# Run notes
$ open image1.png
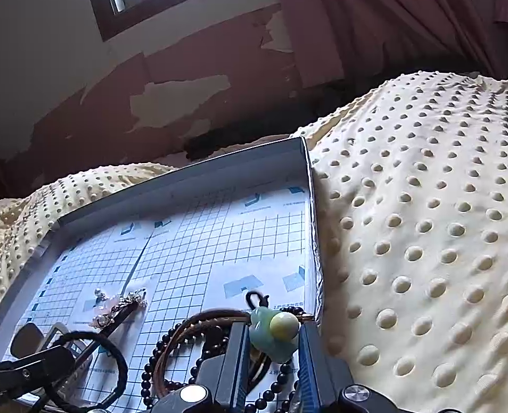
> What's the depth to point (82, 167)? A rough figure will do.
122 centimetres
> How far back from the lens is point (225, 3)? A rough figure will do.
89 centimetres
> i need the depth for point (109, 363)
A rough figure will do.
19 centimetres
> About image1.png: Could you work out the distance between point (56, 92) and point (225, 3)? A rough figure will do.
75 centimetres
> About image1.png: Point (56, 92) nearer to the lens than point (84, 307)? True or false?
False
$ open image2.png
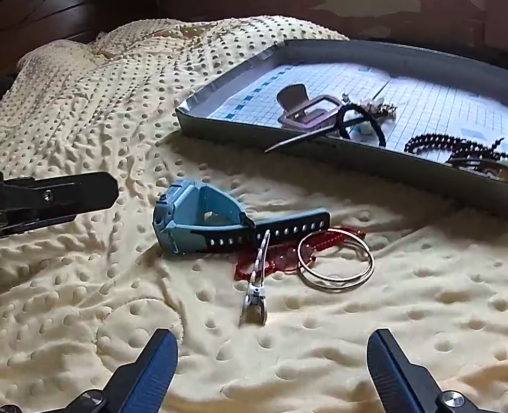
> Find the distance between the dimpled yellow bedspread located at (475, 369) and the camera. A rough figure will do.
10 centimetres
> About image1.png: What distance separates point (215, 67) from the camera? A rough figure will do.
99 centimetres
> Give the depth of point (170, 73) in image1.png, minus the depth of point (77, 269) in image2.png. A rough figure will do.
82 centimetres
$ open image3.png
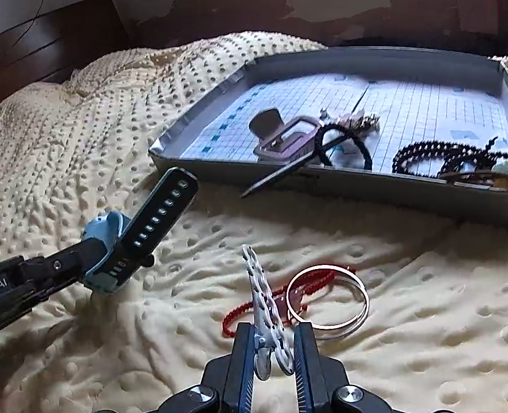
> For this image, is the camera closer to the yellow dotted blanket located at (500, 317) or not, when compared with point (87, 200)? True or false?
True
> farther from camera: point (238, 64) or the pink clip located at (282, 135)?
Point (238, 64)
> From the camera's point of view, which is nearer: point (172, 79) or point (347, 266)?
Point (347, 266)
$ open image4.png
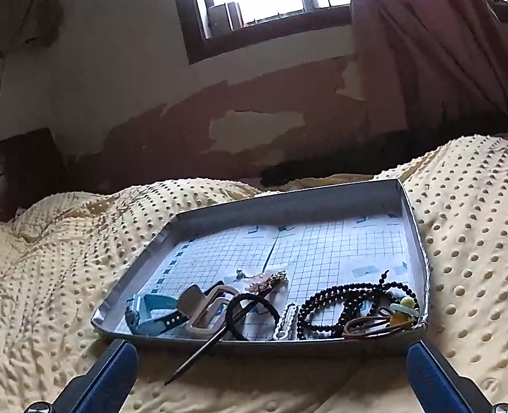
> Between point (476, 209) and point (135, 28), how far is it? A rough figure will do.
143 centimetres
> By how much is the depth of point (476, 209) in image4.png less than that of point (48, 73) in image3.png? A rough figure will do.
77 centimetres
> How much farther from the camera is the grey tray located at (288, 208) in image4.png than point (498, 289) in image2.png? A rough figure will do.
32 centimetres
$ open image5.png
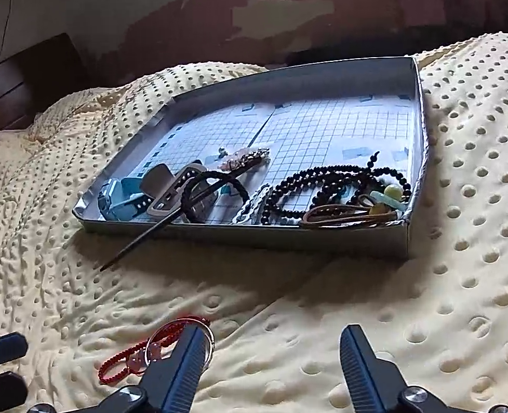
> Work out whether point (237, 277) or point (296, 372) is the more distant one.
Point (237, 277)
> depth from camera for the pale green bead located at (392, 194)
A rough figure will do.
18 centimetres
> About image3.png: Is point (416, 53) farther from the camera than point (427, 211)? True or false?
True
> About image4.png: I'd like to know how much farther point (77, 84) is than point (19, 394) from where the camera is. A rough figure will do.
113 centimetres
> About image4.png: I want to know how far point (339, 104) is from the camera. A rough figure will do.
109 centimetres
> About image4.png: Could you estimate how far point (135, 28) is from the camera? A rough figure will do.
119 centimetres
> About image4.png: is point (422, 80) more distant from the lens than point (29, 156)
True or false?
False
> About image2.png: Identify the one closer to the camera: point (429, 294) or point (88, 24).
Point (429, 294)
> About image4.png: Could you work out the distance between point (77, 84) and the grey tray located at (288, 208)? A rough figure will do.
145 centimetres
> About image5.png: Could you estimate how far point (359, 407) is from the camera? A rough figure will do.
8 centimetres
